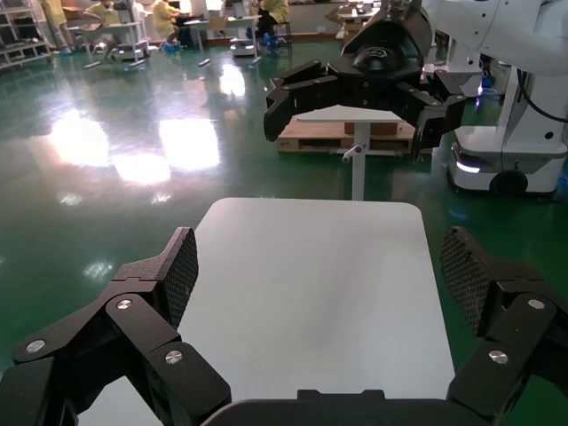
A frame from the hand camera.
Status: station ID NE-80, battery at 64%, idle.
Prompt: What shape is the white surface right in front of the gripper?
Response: Rectangular with rounded corners

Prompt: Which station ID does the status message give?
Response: NE-80

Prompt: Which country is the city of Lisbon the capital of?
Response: Portugal

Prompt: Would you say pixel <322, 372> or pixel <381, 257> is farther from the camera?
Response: Pixel <381, 257>.

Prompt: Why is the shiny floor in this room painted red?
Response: It isn't red; the floor is green.

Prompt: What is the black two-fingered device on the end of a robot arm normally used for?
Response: Gripping and picking up objects

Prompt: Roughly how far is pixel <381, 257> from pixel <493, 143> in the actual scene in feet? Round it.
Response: 6 ft.

